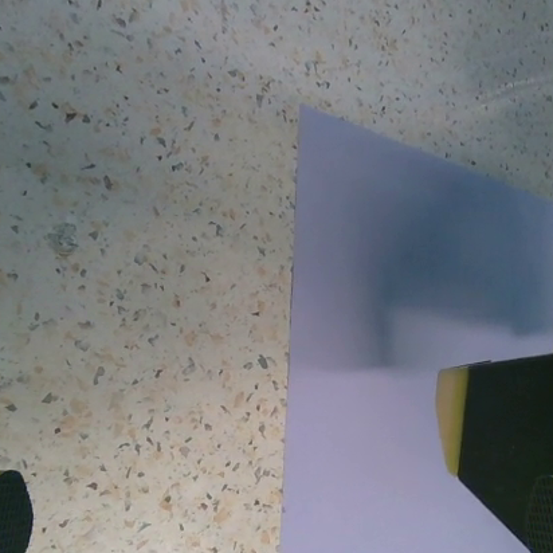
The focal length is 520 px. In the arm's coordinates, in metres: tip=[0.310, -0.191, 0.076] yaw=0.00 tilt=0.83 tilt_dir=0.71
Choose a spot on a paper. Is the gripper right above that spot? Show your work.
Paper: at (426, 261)
Going straight down, the gripper lands at: (127, 437)
Offset right in the picture ≈ 0.134 m
Offset up in the picture ≈ 0.059 m
Picture right, in the arm's axes = (cos(yaw), sin(yaw)) = (cos(0.00), sin(0.00)) = (1.000, 0.000)
Picture up, in the arm's axes = (-sin(yaw), cos(yaw)) = (0.000, 1.000)
Move = offset right · picture right + offset up · picture up = 0.134 · (1.000, 0.000) + 0.059 · (0.000, 1.000) = (0.134, 0.059) m
Target = tip + move = (0.310, -0.191) + (0.134, 0.059) = (0.444, -0.132) m
Length of the move = √(0.134² + 0.059²) = 0.146 m
Lined up (within 0.02 m)? 0.146 ≥ 0.02, so no
